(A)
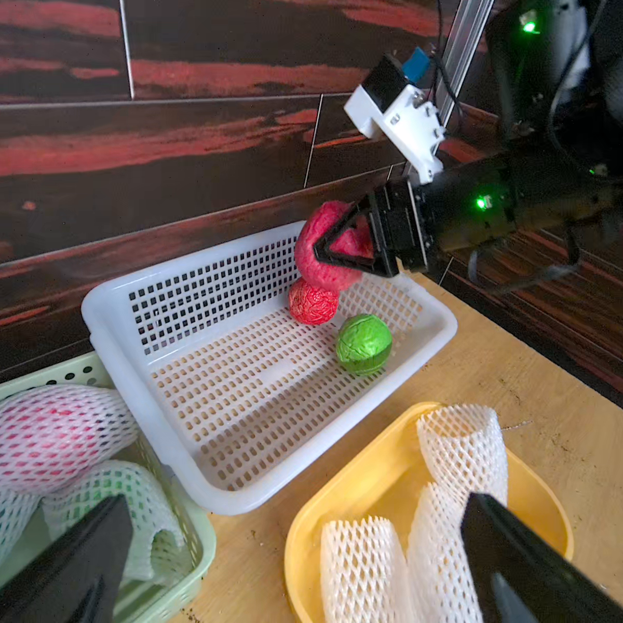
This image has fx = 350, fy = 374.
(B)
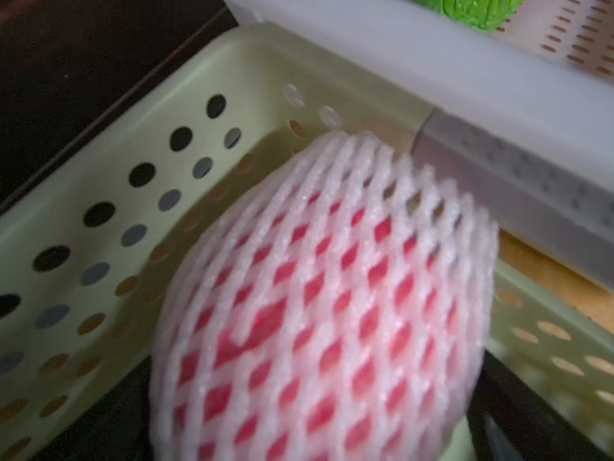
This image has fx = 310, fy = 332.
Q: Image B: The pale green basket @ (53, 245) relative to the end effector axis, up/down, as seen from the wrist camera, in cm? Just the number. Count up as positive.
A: +4
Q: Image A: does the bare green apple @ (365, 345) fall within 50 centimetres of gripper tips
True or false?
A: true
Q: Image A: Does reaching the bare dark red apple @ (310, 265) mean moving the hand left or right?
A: right
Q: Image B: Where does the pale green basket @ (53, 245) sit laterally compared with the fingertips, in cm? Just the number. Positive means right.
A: -7
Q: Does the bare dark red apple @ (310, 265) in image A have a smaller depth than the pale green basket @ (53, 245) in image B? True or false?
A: false
